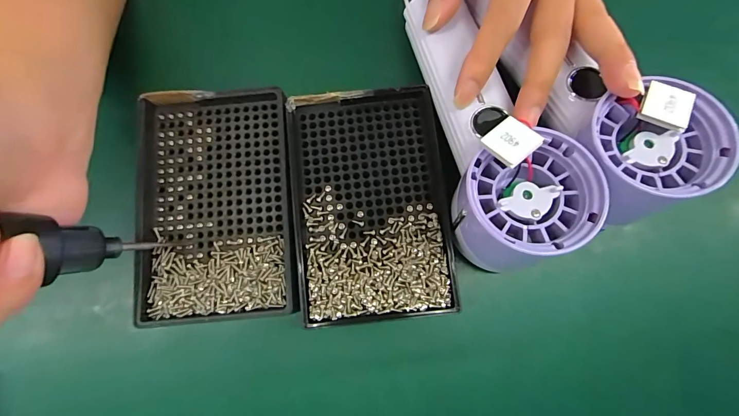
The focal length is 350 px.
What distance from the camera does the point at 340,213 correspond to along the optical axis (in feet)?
0.692

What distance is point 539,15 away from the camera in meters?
0.187

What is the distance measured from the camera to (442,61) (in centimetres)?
20.9

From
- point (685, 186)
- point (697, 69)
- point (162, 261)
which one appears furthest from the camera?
point (697, 69)

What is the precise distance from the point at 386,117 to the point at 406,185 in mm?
47

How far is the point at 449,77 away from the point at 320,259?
5.17 inches

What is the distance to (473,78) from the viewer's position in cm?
18.4

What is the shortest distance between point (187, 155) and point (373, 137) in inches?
4.71

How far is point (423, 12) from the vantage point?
218 mm

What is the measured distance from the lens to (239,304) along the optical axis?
0.647 ft

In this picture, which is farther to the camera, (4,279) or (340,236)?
(340,236)

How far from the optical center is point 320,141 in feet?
0.724

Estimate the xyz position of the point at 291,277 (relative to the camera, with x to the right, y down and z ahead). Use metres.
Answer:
(-0.044, 0.039, 0.196)

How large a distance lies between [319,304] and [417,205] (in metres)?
0.082

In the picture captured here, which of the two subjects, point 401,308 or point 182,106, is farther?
point 182,106

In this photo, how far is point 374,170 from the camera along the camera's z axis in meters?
0.215

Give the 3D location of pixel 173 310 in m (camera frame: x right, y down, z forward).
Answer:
(-0.113, 0.059, 0.199)

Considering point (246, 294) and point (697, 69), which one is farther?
point (697, 69)

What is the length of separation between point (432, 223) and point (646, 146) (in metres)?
0.113

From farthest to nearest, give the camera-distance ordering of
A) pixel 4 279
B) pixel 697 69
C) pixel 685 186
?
pixel 697 69 > pixel 685 186 > pixel 4 279

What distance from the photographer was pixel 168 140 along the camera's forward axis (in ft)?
0.733

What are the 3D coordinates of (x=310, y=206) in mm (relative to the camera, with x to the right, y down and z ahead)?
(-36, -1, 212)

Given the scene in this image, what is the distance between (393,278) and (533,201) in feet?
0.279
